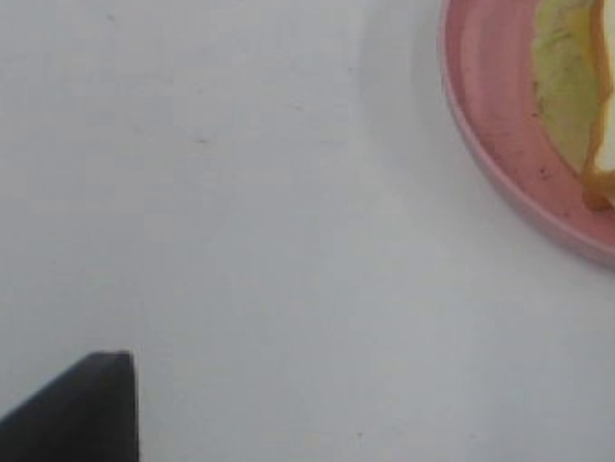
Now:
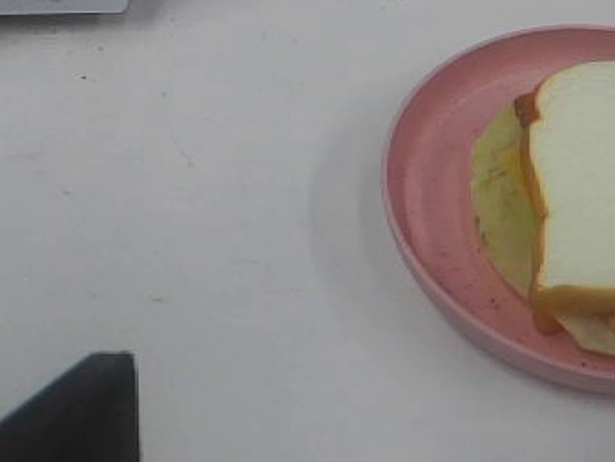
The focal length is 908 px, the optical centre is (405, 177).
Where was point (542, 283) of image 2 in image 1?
[599, 166]
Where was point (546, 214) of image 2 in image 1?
[611, 90]
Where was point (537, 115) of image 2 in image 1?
out of view
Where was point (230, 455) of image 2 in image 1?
[269, 303]
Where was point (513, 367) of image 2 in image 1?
[557, 241]
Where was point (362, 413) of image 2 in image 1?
[401, 273]
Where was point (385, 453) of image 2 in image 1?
[421, 315]
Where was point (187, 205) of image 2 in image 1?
[234, 40]
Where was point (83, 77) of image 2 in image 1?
out of view
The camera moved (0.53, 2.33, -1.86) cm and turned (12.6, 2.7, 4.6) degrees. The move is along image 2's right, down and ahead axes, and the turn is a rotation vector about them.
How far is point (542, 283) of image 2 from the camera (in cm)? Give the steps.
In image 1: (599, 166)
Lens distortion: small
Without the rotation = (599, 166) rotated by (-12.6, -2.7, -4.6) degrees = (565, 353)
Disparity in y = 353 - 283 = 70 px
Pixels from centre = 353 - 177 = 176 px
Depth = (focal length × move down - pixels from centre × move ahead) / disparity = (908 × 2.33 - 176 × (-1.86)) / 70 = (2115.64 - (-327.36)) / 70 = 2443 / 70 = 34.9 cm
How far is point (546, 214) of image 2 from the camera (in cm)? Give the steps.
In image 1: (611, 90)
Lens distortion: small
Without the rotation = (611, 90) rotated by (-12.6, -2.7, -4.6) degrees = (567, 276)
Disparity in y = 276 - 214 = 62 px
Pixels from centre = 276 - 177 = 99 px
Depth = (focal length × move down - pixels from centre × move ahead) / disparity = (908 × 2.33 - 99 × (-1.86)) / 62 = (2115.64 - (-184.14)) / 62 = 2299.78 / 62 = 37.1 cm
